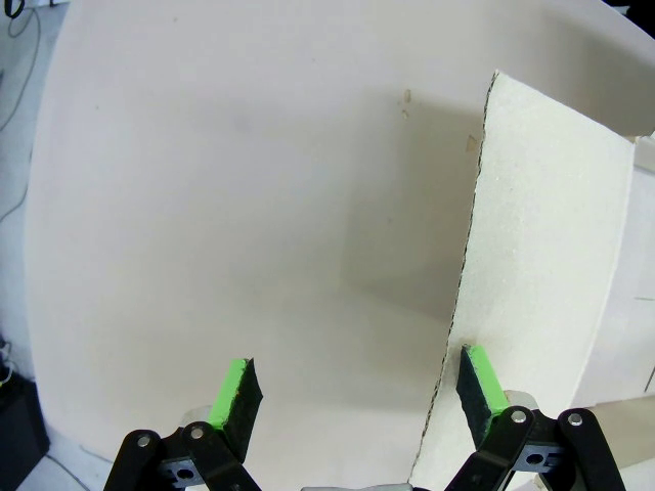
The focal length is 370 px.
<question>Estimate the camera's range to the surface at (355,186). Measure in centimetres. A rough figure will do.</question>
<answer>27cm.</answer>
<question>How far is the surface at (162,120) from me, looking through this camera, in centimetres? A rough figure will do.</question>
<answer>26cm.</answer>
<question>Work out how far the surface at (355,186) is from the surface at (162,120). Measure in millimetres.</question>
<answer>160mm.</answer>
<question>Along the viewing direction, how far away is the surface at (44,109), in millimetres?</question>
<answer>255mm.</answer>
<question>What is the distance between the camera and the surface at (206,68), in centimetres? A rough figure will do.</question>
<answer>25cm.</answer>
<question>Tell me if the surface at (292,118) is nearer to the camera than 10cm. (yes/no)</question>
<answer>No.</answer>
